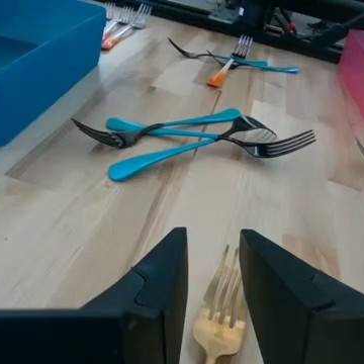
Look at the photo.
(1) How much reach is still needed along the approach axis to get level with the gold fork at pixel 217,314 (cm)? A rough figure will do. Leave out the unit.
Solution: 6
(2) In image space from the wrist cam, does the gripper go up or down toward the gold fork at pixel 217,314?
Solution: down
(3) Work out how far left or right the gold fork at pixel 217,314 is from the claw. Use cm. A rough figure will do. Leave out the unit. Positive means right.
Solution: 1
